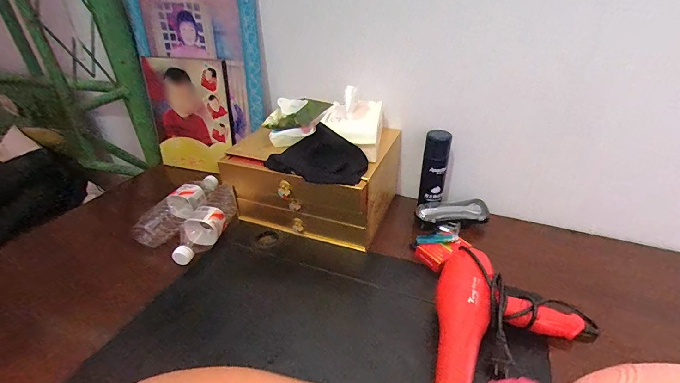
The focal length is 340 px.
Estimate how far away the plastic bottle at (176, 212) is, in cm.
74.2
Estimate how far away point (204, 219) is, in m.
0.66
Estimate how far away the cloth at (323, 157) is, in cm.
59.9
